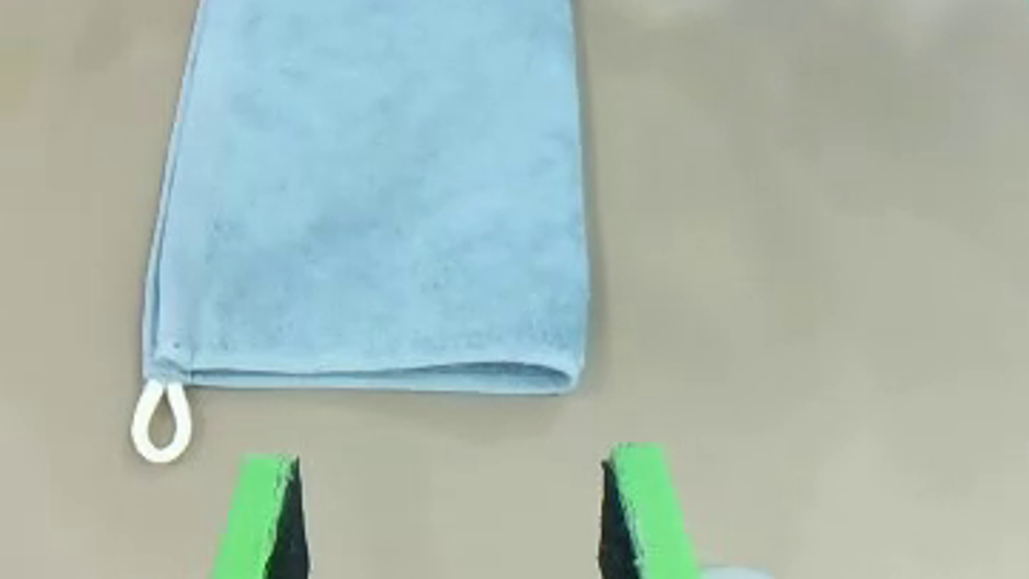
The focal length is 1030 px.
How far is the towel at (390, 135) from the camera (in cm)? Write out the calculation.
Physical size ≈ 17.9 cm
Endpoints: (175, 125), (582, 145)
Apparent size = √((582 - 175)² + (145 - 125)²) = 407 px
Distance = focal length · physical size / apparent size = 1030 · 17.9 / 407 = 45.3 cm
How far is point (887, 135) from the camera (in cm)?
48.6
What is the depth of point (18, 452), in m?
0.36
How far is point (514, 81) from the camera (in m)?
0.47
